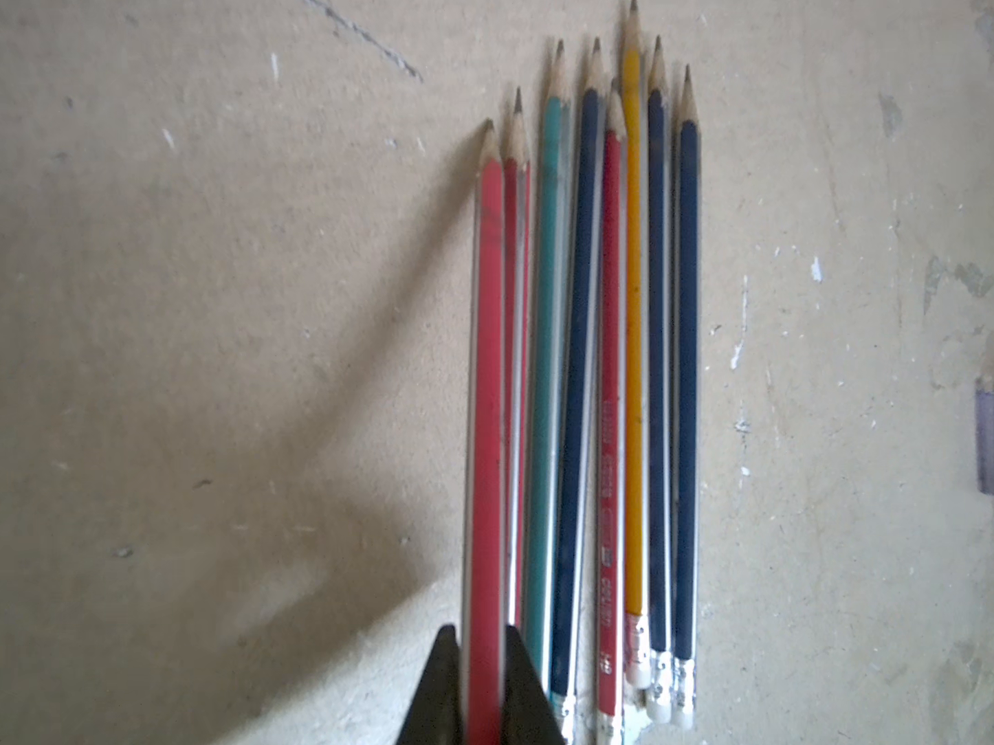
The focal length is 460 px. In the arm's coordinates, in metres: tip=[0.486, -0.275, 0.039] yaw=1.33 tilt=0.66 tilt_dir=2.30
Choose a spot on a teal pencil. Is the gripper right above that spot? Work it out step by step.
Teal pencil: pixel (555, 136)
Where the gripper would land: (445, 620)
Gap right in the image ≈ 0.027 m
Gap up in the image ≈ 0.116 m
Image right, in the arm's axes = (cos(yaw), sin(yaw)) = (cos(1.33), sin(1.33)) = (0.238, 0.971)
Image up, in the arm's axes = (-sin(yaw), cos(yaw)) = (-0.971, 0.238)
Move = gap right · image right + gap up · image up = 0.027 · (0.238, 0.971) + 0.116 · (-0.971, 0.238) = (-0.106, 0.054) m
Target = tip + move = (0.486, -0.275) + (-0.106, 0.054) = (0.380, -0.221) m
Distance to move = √((-0.106)² + 0.054²) = 0.119 m
Lined up (within 0.02 m)? 0.119 ≥ 0.02, so no
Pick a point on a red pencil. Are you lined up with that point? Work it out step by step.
Red pencil: pixel (614, 133)
Where the gripper would land: (445, 620)
Gap right in the image ≈ 0.046 m
Gap up in the image ≈ 0.122 m
Image right, in the arm's axes = (cos(yaw), sin(yaw)) = (cos(1.33), sin(1.33)) = (0.238, 0.971)
Image up, in the arm's axes = (-sin(yaw), cos(yaw)) = (-0.971, 0.238)
Move = gap right · image right + gap up · image up = 0.046 · (0.238, 0.971) + 0.122 · (-0.971, 0.238) = (-0.108, 0.074) m
Target = tip + move = (0.486, -0.275) + (-0.108, 0.074) = (0.378, -0.201) m
Distance to move = √((-0.108)² + 0.074²) = 0.131 m
Lined up (within 0.02 m)? 0.131 ≥ 0.02, so no
